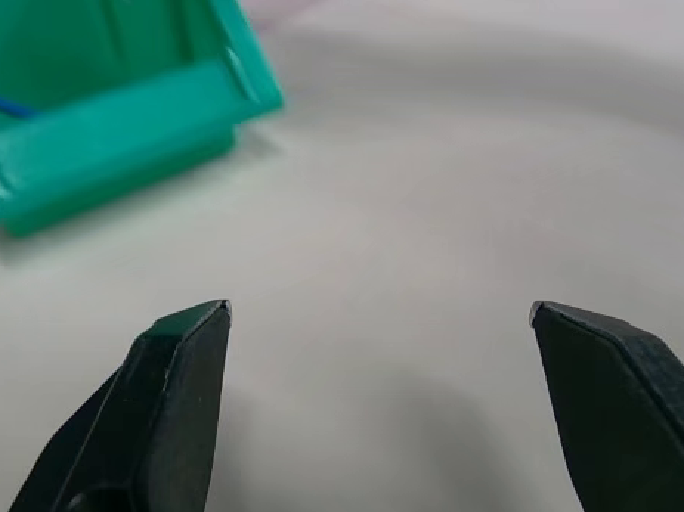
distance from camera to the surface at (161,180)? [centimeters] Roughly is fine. 24
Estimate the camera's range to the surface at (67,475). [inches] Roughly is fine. 2
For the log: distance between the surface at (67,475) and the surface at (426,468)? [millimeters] 83
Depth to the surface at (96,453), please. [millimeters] 62
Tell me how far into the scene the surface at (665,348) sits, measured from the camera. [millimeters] 76
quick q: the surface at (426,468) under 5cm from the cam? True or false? False
